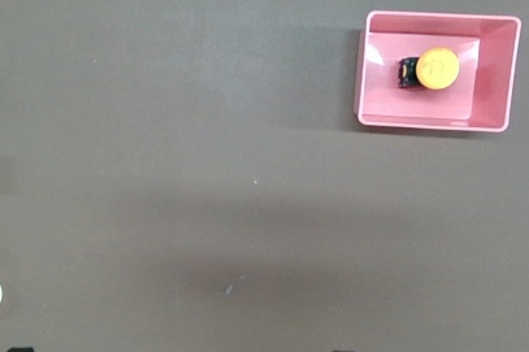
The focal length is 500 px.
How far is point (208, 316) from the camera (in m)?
0.611
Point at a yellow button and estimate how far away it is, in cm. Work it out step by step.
Pixel: (439, 65)
Endpoints: (416, 68), (459, 68)
Size in pixels = 459 - 416 = 43 px
True size ≈ 4.0 cm
Distance from the camera = focal length · true size / size in pixels = 500 · 4.0 / 43 = 46.5 cm
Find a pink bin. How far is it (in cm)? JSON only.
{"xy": [473, 104], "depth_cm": 54.7}
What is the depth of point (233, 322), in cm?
61.0
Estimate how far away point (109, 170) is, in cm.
59.3
